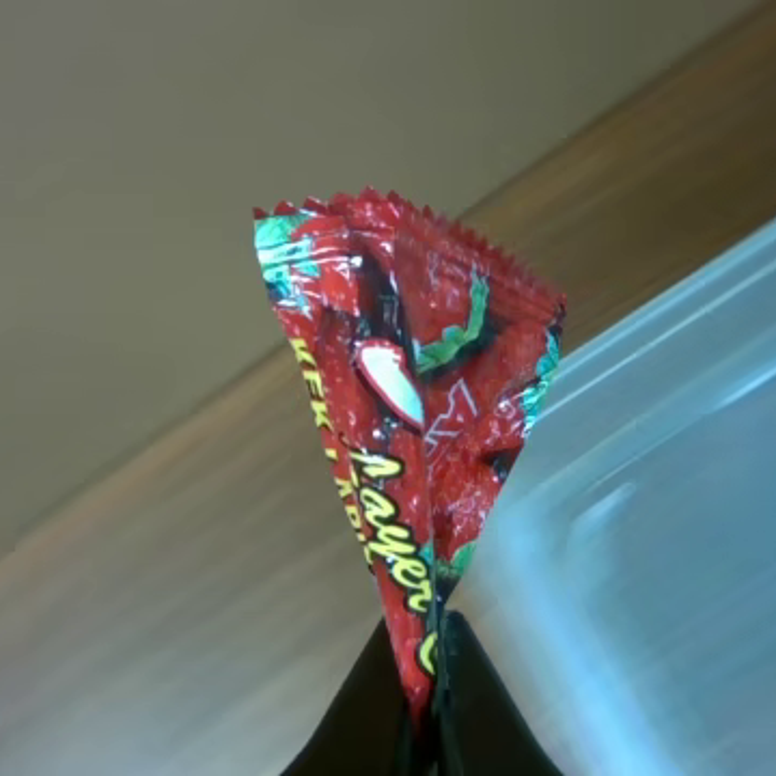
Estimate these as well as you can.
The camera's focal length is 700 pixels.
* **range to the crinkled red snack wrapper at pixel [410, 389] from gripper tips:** 4.4 cm
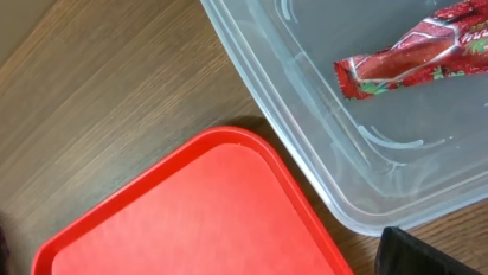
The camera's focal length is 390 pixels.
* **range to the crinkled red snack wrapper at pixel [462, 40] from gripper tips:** 21.0 cm
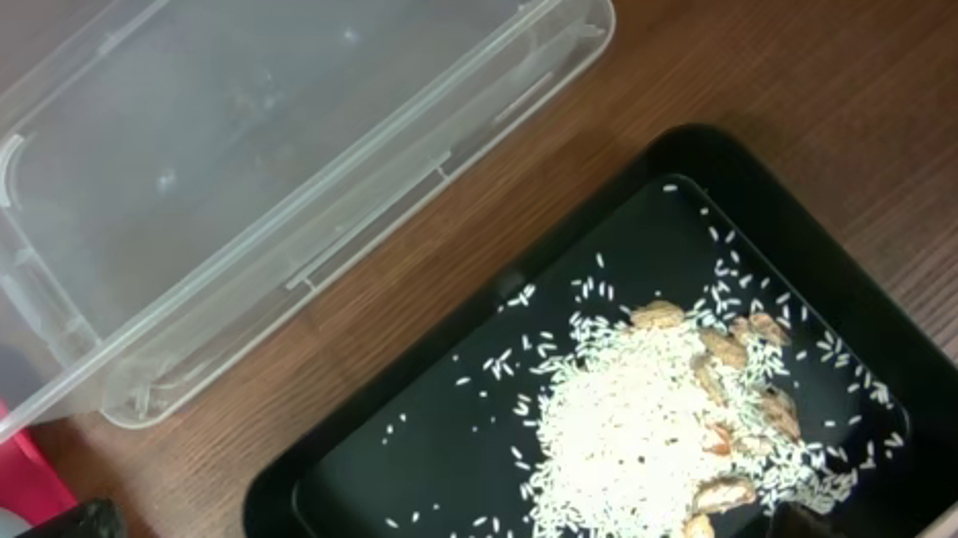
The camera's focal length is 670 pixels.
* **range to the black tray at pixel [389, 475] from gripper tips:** 22.7 cm
